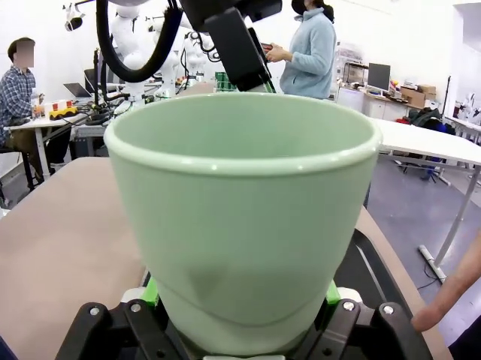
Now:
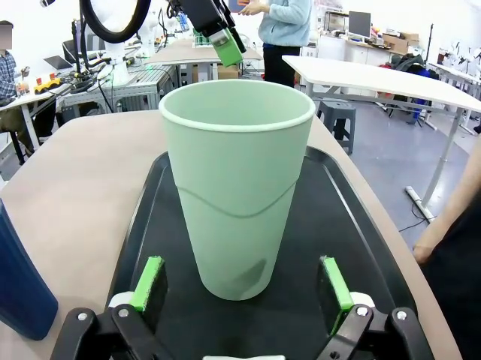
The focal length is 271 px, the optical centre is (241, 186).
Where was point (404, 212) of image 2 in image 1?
[417, 272]
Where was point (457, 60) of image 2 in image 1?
[471, 112]
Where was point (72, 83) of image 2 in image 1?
[88, 114]
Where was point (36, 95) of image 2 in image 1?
[51, 121]
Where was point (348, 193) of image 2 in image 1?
[386, 283]
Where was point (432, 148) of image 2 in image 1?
[446, 205]
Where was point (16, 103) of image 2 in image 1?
[30, 125]
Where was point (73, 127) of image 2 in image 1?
[79, 168]
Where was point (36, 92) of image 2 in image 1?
[51, 117]
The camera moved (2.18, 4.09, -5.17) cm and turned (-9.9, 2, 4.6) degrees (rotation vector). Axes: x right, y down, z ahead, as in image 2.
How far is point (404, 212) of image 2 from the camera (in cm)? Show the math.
In image 1: (417, 272)
Lens distortion: too large to triangulate
Depth by eye: about 161.0 cm
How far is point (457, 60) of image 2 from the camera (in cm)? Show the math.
In image 1: (471, 112)
Lens distortion: too large to triangulate
Depth by eye: about 326.0 cm
